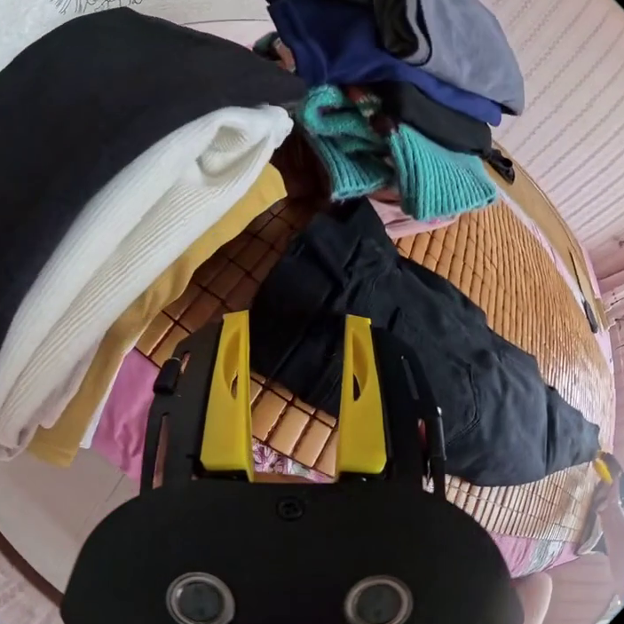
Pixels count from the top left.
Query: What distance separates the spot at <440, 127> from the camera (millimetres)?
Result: 186 mm
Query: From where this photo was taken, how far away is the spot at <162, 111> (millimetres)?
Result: 69 mm
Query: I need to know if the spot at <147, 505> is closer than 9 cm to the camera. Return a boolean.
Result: true
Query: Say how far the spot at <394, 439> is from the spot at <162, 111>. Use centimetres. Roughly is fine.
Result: 15 cm
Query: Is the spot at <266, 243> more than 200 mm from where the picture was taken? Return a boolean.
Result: true
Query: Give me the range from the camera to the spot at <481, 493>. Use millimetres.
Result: 247 mm
